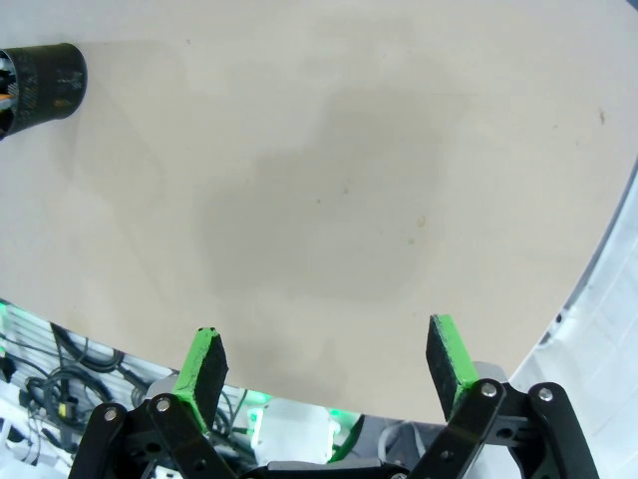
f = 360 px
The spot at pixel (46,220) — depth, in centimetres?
34.1 centimetres.
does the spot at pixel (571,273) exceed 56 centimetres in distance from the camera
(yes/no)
No.
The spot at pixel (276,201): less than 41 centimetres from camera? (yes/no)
Yes.
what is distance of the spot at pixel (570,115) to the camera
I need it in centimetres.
27.3 centimetres.
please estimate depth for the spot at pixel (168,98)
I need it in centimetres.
28.4 centimetres.
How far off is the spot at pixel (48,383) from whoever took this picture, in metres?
0.630 metres.
